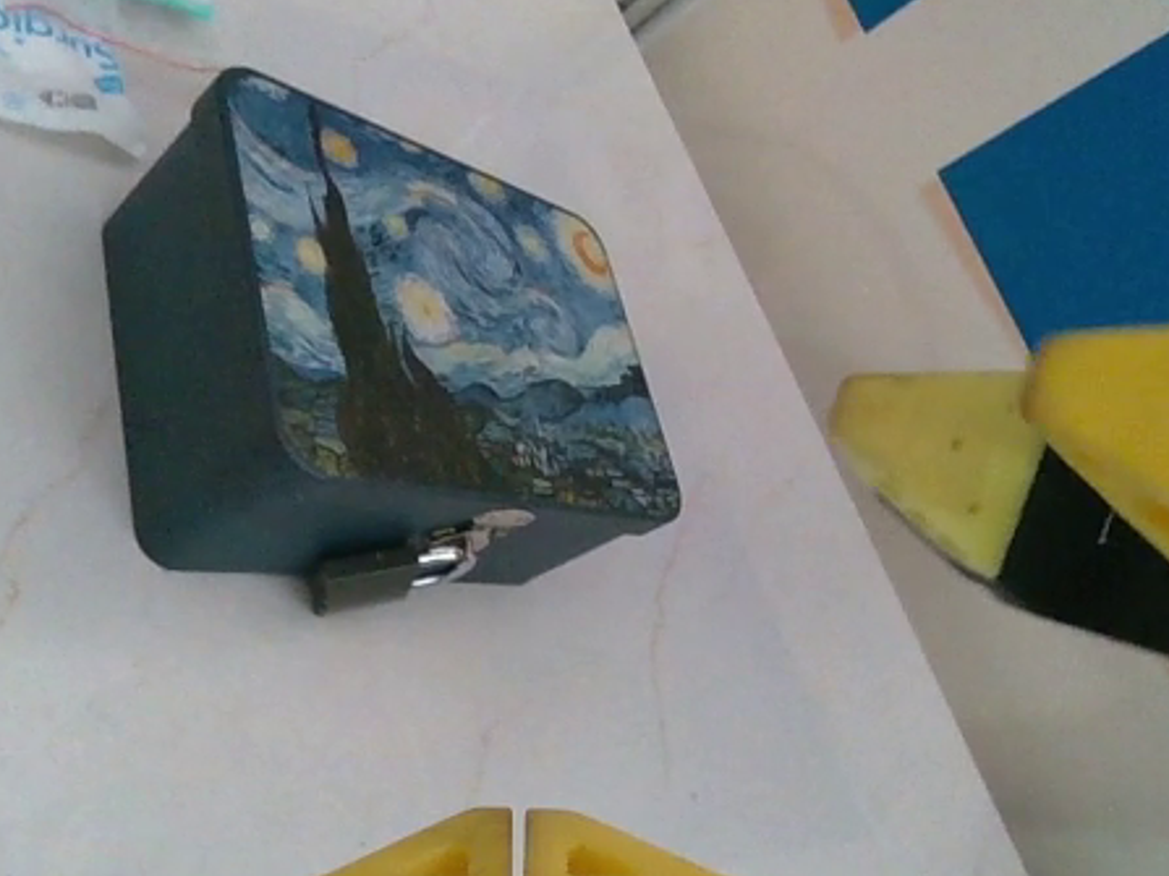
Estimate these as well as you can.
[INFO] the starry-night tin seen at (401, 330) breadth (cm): 18.3
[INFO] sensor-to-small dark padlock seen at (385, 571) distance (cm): 30.7
